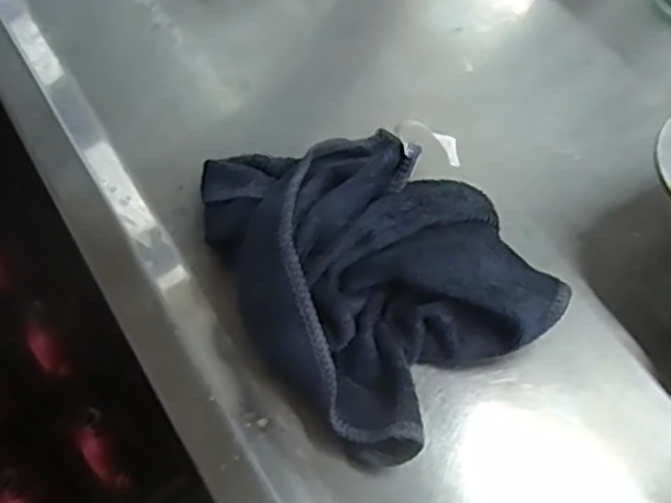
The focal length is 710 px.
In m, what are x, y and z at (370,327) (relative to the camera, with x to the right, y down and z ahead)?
(0.017, 0.036, 0.340)

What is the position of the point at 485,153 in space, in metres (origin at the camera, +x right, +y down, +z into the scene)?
(0.089, -0.058, 0.420)

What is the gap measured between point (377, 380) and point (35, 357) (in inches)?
24.53

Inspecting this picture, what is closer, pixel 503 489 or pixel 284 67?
pixel 503 489

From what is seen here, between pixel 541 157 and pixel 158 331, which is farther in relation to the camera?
pixel 541 157

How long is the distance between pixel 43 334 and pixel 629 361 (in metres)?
0.68

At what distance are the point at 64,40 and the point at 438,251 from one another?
0.34m

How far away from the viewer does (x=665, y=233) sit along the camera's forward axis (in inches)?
15.37

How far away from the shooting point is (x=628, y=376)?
0.35 metres

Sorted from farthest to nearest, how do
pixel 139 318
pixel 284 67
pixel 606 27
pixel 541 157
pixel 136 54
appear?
pixel 284 67
pixel 136 54
pixel 606 27
pixel 541 157
pixel 139 318

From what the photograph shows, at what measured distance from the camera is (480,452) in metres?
0.33

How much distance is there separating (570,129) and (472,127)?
2.42 inches

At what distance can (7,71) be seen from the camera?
1.436ft

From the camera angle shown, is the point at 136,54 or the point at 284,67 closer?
the point at 136,54

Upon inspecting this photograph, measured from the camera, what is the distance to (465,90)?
44.3cm

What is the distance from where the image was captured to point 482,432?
0.34m

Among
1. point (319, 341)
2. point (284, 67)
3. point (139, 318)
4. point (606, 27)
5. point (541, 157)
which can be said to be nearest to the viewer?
point (319, 341)

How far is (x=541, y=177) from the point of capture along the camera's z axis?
416mm

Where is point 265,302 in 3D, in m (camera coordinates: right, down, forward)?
(-0.033, 0.024, 0.330)

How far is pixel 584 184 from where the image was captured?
1.357 feet

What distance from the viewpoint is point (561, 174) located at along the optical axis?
16.45 inches

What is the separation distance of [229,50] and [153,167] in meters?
0.12

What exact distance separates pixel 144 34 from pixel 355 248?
304 millimetres
